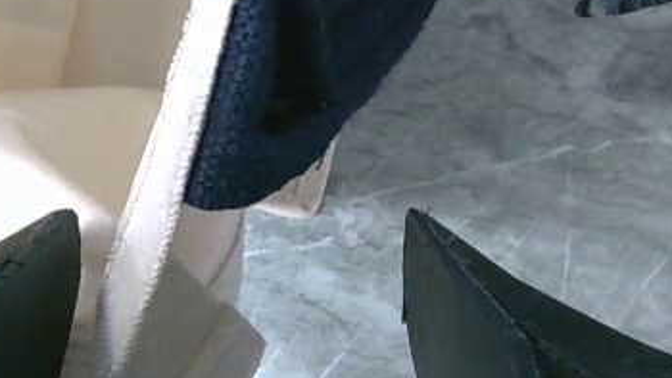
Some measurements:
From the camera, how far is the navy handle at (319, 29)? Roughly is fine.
13 centimetres
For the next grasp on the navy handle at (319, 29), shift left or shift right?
Right
